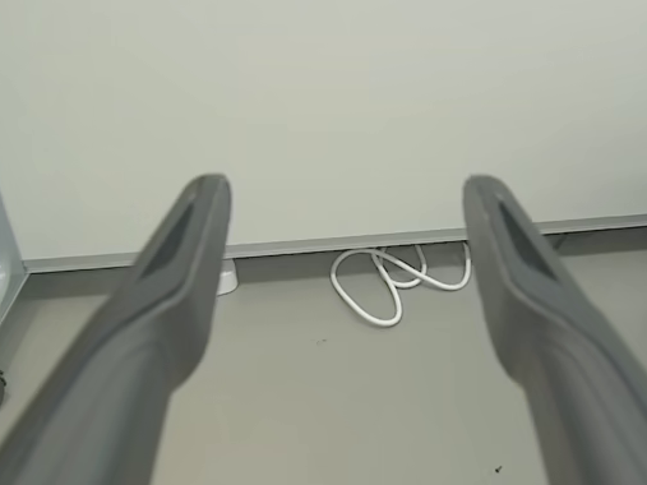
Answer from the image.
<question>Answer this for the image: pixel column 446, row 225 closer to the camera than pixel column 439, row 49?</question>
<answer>No.</answer>
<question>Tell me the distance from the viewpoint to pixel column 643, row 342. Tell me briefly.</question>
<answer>Around 30 inches.</answer>
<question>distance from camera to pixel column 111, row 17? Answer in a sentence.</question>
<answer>I'd say 25 inches.</answer>
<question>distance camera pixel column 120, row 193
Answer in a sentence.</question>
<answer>I'd say 30 inches.</answer>
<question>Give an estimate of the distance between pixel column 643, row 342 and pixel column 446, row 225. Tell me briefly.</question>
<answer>About 11 inches.</answer>
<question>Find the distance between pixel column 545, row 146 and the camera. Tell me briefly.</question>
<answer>Approximately 30 inches.</answer>
